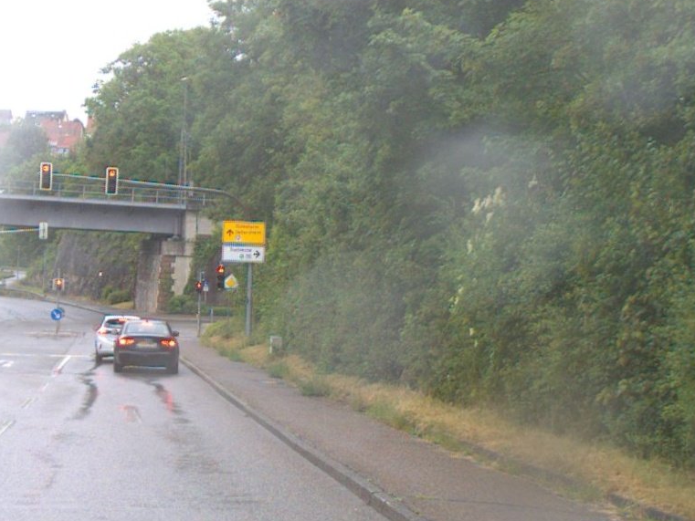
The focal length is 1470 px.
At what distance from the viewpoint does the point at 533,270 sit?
751 inches

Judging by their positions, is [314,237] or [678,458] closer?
[678,458]

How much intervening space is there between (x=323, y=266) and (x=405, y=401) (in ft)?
42.6

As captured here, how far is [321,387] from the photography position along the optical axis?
3169cm

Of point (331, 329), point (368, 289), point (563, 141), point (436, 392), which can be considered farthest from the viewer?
point (331, 329)

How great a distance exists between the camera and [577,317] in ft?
60.3

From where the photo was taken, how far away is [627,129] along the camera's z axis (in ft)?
62.6

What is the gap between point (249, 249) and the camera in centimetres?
5559

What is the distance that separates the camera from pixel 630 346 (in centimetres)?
1623

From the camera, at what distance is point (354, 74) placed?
2889 centimetres

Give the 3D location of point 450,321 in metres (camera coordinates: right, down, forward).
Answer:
(1.70, 0.97, 24.94)

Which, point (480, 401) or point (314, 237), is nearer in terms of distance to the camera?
point (480, 401)

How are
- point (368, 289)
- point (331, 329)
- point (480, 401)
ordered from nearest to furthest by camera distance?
point (480, 401) < point (368, 289) < point (331, 329)

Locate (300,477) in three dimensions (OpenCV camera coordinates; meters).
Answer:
(-0.46, 2.08, 14.74)

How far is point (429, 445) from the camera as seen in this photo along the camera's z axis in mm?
19724

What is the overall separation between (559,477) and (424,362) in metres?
11.1

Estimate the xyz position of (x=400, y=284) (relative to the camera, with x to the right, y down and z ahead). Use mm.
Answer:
(1029, 448, 29392)

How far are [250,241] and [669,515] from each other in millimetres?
43664

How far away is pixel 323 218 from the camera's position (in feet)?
129

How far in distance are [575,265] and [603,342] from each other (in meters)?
1.28

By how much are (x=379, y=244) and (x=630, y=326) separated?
14.7m

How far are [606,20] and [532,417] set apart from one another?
503 cm

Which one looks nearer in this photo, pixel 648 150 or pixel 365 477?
pixel 365 477
